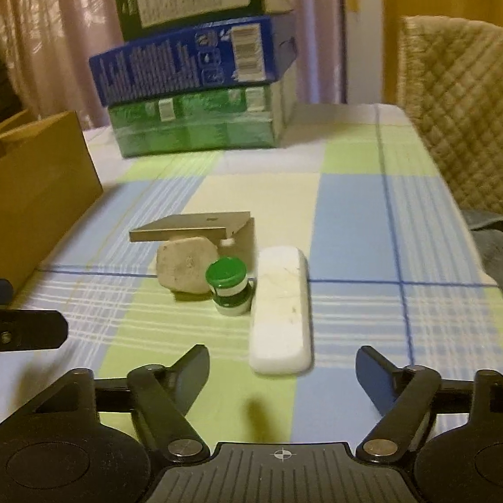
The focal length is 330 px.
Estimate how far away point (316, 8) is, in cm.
103.7
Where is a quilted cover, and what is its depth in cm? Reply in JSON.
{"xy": [492, 119], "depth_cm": 47.4}
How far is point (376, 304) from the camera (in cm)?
24.0
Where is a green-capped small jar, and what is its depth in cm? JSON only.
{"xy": [229, 287], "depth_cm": 22.7}
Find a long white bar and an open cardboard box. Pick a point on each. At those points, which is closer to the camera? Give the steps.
Long white bar: at (282, 309), depth ≈ 22.6 cm
Open cardboard box: at (15, 187), depth ≈ 26.0 cm
Comparison: 22.6 < 26.0
Closer: long white bar
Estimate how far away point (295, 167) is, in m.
0.397
